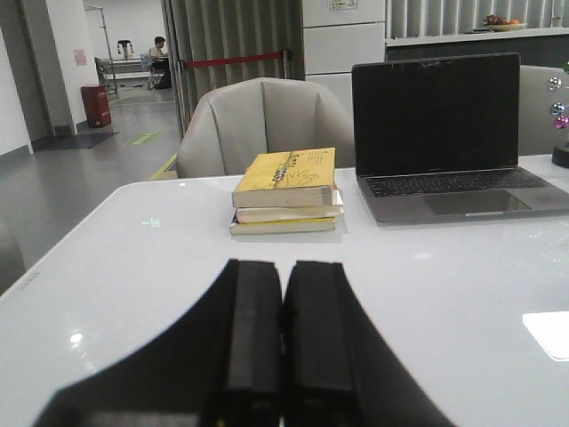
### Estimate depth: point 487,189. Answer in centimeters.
Approximately 71.5 cm.

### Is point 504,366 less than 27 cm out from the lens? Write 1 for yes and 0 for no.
0

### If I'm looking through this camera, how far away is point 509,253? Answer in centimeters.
Approximately 53.1 cm.

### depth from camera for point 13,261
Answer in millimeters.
Approximately 731 mm.

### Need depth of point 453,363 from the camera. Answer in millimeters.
Approximately 368 mm.

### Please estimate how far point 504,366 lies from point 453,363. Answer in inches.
Approximately 1.5 in.

